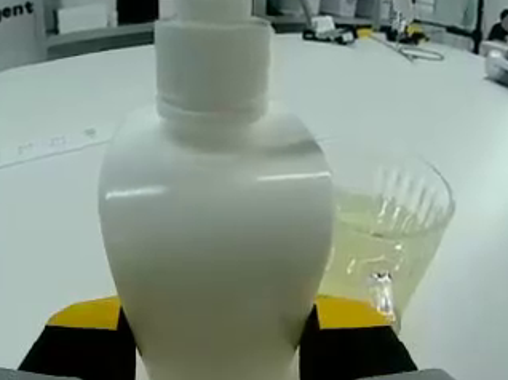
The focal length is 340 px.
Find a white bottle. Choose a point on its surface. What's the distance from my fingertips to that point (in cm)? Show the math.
Where the fingertips would meet: at (211, 283), depth ≈ 12.4 cm
White bottle: at (216, 182), depth ≈ 7.3 cm
Ahead = object depth - fingertip depth = 7.3 - 12.4 = -5.1 cm
Right of the fingertips ≈ 0.2 cm
Down from the fingertips ≈ -4.4 cm
Total distance = √(ahead² + right² + down²) = √((-5.1)² + 0.2² + (-4.4)²) = 6.7 cm
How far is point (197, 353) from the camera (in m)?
0.094
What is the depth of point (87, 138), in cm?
38.1
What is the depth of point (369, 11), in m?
3.294
